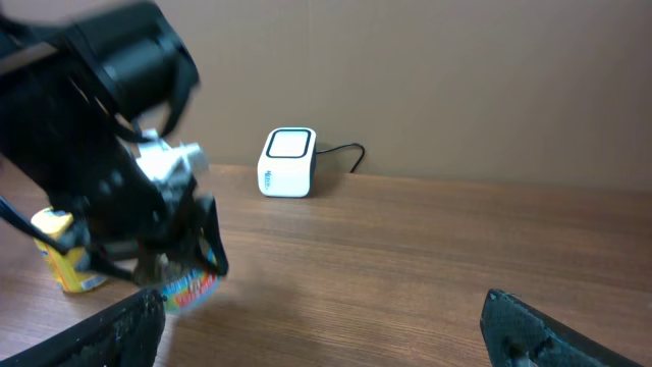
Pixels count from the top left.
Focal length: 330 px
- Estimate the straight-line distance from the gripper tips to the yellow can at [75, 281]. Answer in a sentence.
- The separation between the fingertips and the yellow can at [75, 281] measures 38.4 cm.
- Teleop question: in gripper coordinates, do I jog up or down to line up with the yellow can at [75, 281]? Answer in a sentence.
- In the gripper frame, the vertical direction toward the yellow can at [75, 281] is down.
